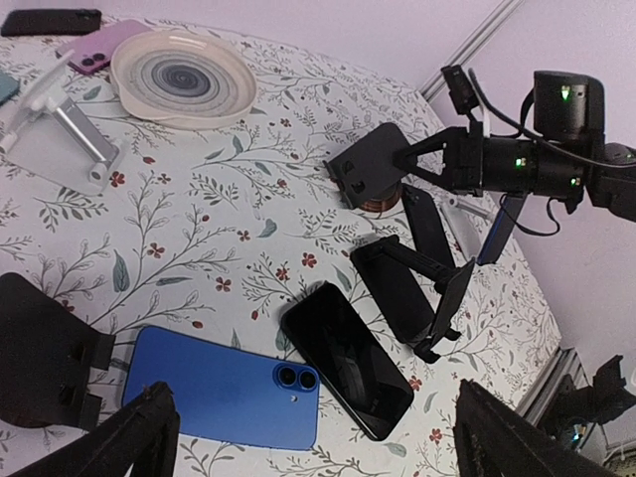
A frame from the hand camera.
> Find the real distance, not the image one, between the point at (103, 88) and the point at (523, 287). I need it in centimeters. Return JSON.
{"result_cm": 72.9}
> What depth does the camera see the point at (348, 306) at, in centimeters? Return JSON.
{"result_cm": 31.2}
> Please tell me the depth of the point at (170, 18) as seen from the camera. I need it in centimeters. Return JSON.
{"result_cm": 42.8}
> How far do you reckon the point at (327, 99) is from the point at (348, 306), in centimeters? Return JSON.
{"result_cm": 35.3}
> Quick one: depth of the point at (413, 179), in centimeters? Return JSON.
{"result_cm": 52.8}
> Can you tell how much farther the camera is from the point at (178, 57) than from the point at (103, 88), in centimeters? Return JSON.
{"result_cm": 7.3}
